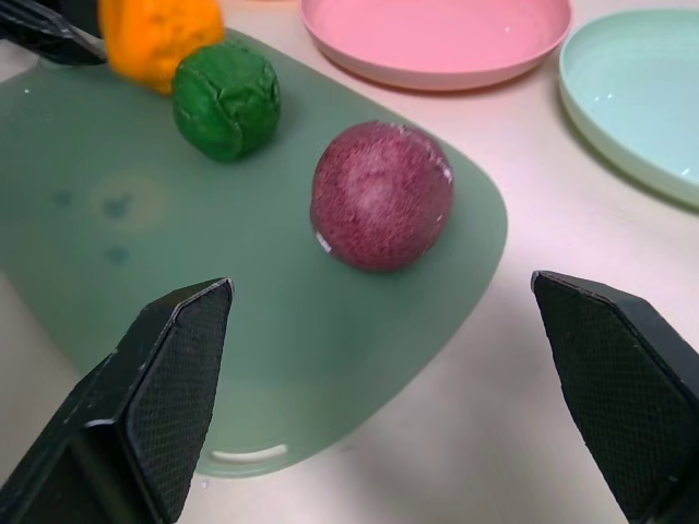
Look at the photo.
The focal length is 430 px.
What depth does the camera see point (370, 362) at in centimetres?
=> 17.1 centimetres.
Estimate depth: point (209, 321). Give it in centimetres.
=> 8.5 centimetres.
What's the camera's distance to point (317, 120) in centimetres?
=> 26.3 centimetres.
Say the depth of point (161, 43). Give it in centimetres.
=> 23.4 centimetres.
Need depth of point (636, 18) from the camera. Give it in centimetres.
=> 30.7 centimetres.
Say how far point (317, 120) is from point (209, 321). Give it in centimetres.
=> 20.3 centimetres.
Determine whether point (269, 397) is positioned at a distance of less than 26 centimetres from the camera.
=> Yes.
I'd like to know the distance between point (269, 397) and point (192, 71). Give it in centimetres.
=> 15.7 centimetres.
